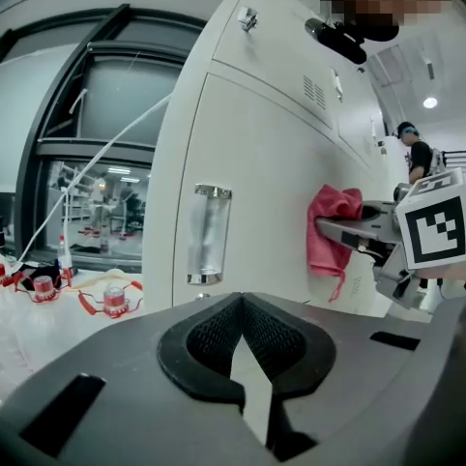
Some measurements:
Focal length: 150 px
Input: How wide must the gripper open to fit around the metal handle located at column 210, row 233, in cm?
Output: Around 3.9 cm, I'd say.
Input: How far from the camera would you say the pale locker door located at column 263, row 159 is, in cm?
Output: About 17.6 cm from the camera.
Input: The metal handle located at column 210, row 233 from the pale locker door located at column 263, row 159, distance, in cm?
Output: Around 11.3 cm, point to point.
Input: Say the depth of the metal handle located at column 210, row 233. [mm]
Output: Roughly 154 mm from the viewpoint.
